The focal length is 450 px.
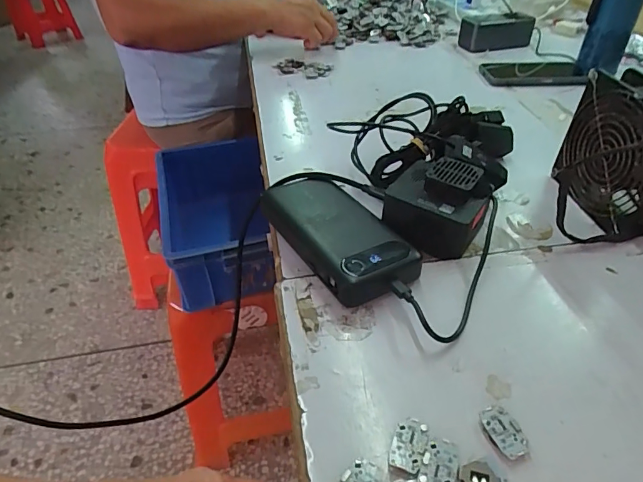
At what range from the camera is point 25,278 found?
1.555 meters

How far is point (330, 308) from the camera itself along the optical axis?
32.7 centimetres

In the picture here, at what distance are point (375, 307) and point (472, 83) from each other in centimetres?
52.6

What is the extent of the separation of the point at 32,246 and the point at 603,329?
1.869m

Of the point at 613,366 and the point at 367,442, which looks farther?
the point at 613,366

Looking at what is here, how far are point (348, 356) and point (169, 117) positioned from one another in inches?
33.55

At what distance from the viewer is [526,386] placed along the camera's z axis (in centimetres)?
27.6

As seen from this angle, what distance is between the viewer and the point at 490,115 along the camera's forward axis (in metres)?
0.475

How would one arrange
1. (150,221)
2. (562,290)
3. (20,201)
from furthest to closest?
(20,201), (150,221), (562,290)

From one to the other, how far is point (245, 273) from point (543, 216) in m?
0.467

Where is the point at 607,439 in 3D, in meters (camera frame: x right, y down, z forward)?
(0.164, 0.114, 0.249)

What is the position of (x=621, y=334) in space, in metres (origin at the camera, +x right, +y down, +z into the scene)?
(0.212, 0.067, 0.307)

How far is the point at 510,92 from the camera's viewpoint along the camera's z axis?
654 mm

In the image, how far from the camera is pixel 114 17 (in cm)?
72.3

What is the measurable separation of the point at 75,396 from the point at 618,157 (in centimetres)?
128.6

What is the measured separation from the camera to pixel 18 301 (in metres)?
1.476

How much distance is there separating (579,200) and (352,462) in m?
0.349

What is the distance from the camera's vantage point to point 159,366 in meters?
1.266

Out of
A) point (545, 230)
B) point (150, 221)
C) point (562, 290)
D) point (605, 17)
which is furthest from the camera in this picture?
point (150, 221)

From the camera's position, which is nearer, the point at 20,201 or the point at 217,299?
the point at 217,299

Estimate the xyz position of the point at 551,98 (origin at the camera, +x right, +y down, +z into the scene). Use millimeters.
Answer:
(324, -200, 616)

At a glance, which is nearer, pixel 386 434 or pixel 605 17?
pixel 386 434

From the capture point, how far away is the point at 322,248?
336 mm
